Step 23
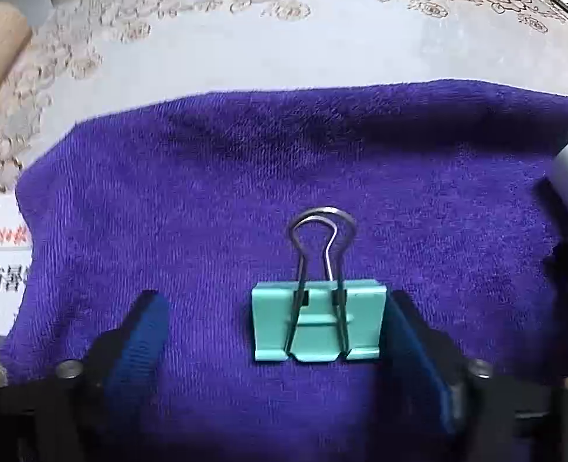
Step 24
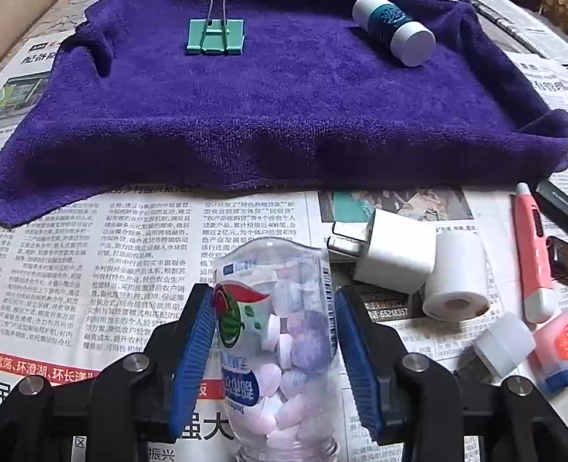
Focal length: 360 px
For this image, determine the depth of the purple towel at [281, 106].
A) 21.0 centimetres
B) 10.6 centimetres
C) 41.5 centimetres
A
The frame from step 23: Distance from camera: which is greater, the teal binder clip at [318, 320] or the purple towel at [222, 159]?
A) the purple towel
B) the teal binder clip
A
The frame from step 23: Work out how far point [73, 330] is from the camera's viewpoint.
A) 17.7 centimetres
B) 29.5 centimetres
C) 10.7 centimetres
C
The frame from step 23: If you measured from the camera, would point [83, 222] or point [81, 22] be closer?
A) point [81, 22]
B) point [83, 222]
B
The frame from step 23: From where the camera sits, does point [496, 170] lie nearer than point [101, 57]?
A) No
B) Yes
B
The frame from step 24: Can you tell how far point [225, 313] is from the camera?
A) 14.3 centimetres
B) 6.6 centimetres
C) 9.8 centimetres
C
